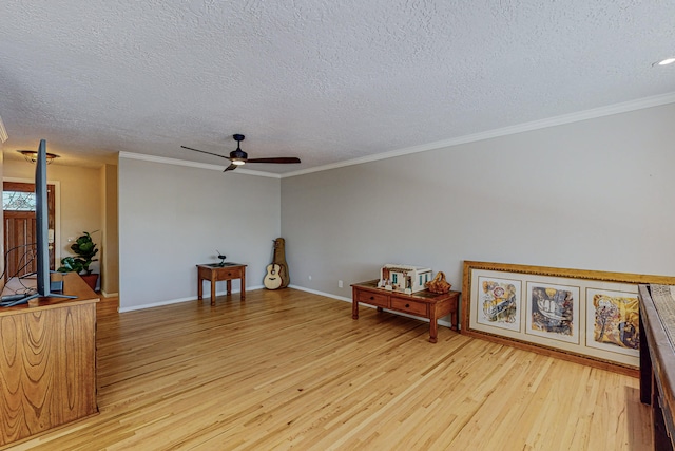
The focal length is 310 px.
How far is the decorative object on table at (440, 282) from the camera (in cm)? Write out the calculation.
Edge pixels: (425, 286), (451, 286)
Real span ≈ 33.5 cm
Span in pixels = 451 − 425 = 26 px
Distance = focal length × real span / span in pixels = 310 × 33.5 / 26 = 399.4 cm
